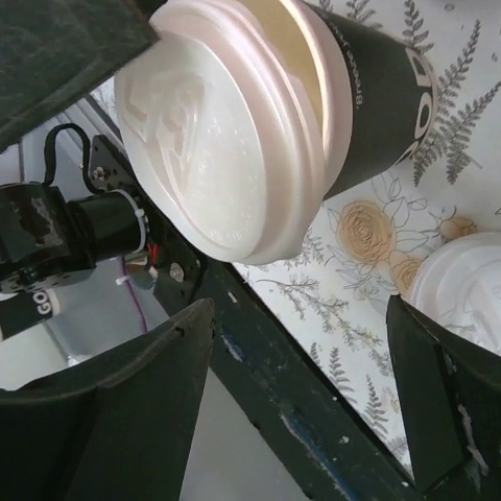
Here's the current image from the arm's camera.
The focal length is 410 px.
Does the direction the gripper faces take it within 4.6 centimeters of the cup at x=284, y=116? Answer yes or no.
No.
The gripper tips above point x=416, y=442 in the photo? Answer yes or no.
Yes.
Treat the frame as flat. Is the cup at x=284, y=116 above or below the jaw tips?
Above.
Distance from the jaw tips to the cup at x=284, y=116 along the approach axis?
About 18 millimeters.
